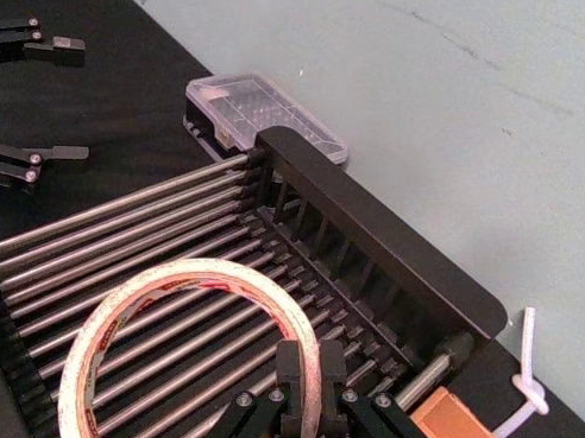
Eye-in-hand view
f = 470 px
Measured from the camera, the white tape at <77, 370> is 171 millimetres away.
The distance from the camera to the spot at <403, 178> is 397 millimetres.
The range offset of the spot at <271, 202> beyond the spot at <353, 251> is 58 millimetres.
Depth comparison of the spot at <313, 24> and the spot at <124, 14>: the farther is the spot at <124, 14>.
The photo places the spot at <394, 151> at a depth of 395 millimetres.
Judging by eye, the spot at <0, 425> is 183 millimetres from the camera.
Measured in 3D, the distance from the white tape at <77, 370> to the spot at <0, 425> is 45 millimetres.
